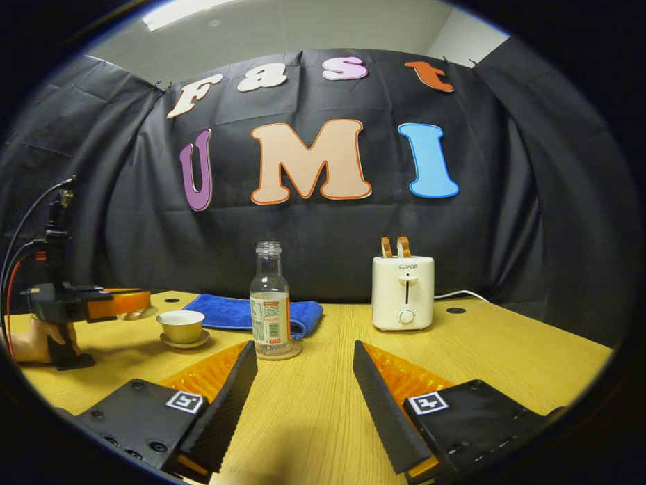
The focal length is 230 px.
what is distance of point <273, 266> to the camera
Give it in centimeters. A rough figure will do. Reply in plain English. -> Looking through the camera, point <273, 266> is about 34 centimeters away.
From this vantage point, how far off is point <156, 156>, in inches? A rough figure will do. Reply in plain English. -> In camera coordinates, point <156, 156> has a depth of 29 inches.
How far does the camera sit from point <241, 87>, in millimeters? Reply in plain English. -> Relative to the camera, point <241, 87> sits at a depth of 717 millimeters.
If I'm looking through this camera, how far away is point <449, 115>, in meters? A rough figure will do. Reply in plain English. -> Point <449, 115> sits 0.60 meters from the camera.
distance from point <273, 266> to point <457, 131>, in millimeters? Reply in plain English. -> Between point <273, 266> and point <457, 131>, the distance is 792 millimeters.
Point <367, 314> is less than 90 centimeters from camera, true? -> yes
